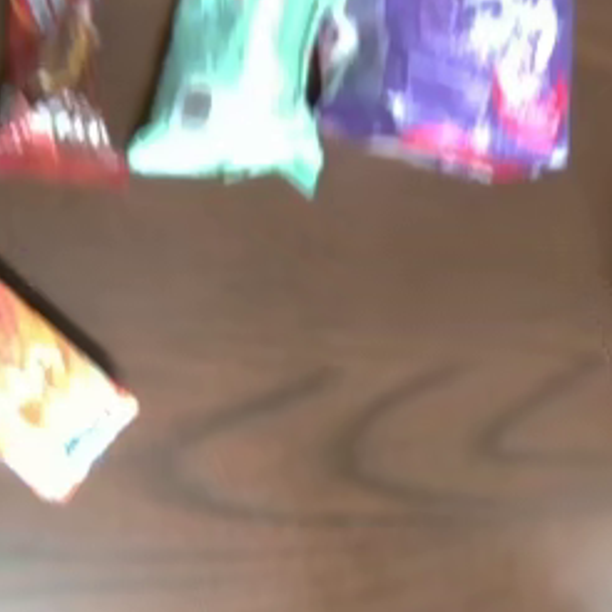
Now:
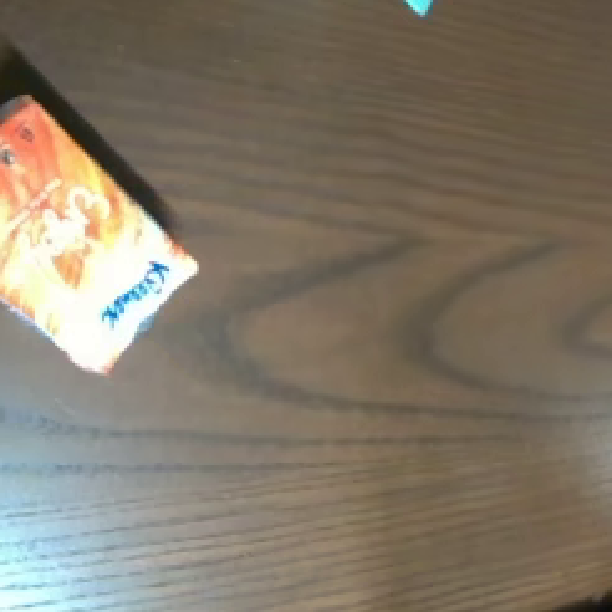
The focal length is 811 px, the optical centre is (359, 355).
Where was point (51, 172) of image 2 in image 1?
[13, 336]
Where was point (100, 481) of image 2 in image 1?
[65, 600]
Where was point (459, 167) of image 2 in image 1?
[364, 309]
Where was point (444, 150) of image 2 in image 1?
[350, 295]
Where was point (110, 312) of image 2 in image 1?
[68, 449]
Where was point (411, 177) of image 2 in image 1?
[323, 320]
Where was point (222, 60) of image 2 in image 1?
[154, 240]
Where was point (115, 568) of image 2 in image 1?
out of view
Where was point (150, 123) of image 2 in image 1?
[97, 293]
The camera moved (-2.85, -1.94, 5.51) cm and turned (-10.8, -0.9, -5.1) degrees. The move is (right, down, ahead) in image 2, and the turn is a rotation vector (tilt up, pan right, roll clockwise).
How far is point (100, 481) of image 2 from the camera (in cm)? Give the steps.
Same point in image 1: (65, 600)
Lens distortion: small
Corrected for the turn = (65, 600) rotated by (10.8, 0.9, 5.1) degrees = (76, 415)
Parallax in y = 415 − 481 = -66 px
Pixels from centre = 415 − 355 = 60 px
Depth = (focal length × move down − pixels from centre × move ahead) / parallax = (811 × (-1.94) − 60 × 5.51) / (-66) = (-1573.34 − 330.6) / (-66) = -1903.94 / (-66) = 28.8 cm
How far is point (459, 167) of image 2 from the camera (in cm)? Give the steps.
Same point in image 1: (364, 309)
Lens distortion: small
Corrected for the turn = (364, 309) rotated by (10.8, 0.9, 5.1) degrees = (388, 154)
Parallax in x = 388 − 459 = -71 px
Pixels from centre = 388 − 359 = 29 px
Depth = (focal length × move right − pixels from centre × move ahead) / parallax = (811 × (-2.85) − 29 × 5.51) / (-71) = (-2311.35 − 159.79) / (-71) = -2471.14 / (-71) = 34.8 cm
